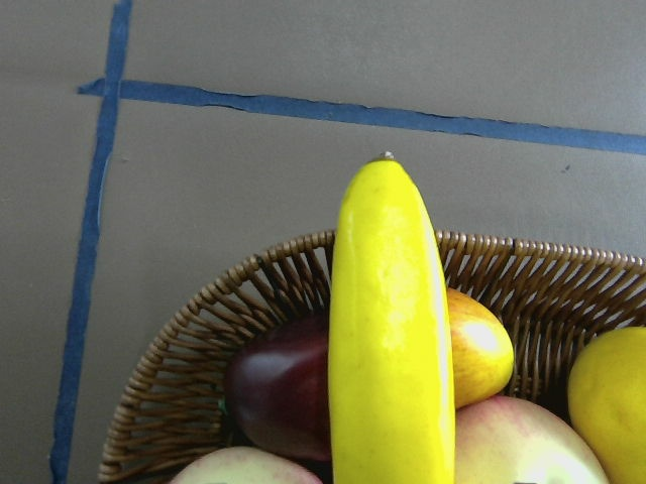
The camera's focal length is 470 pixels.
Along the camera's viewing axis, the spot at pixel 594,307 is 0.220m out.
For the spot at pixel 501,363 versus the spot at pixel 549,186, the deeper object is the spot at pixel 549,186.
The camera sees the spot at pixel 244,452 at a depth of 0.186m.
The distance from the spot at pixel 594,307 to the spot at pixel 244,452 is 0.171m.
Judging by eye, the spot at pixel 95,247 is 0.240m from the camera.
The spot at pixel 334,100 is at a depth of 0.248m.
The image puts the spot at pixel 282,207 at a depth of 0.244m.
